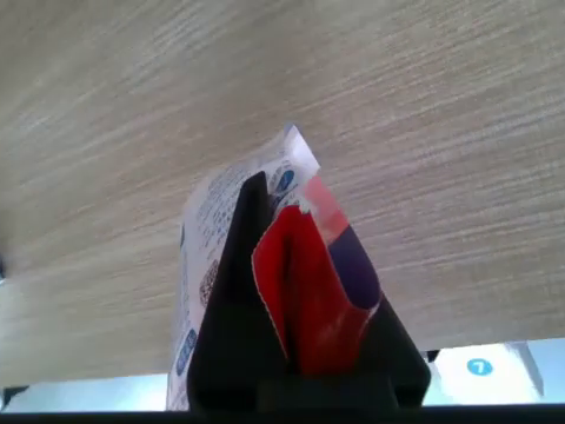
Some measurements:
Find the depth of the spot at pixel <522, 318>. about 22.6 centimetres
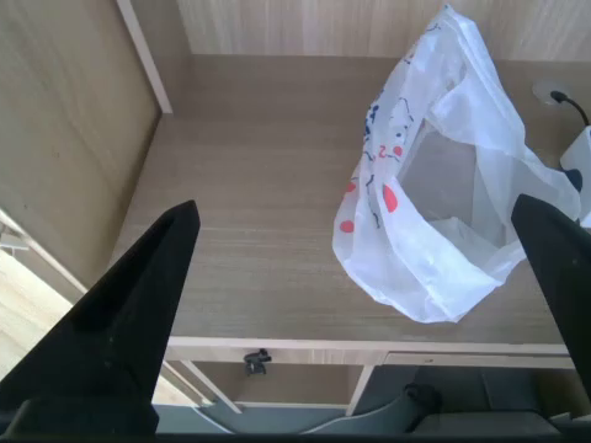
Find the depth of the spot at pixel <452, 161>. about 53.0 centimetres
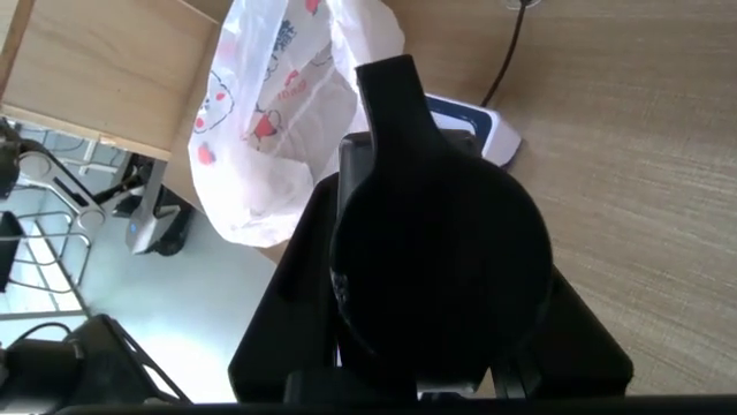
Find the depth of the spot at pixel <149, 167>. about 187.8 centimetres
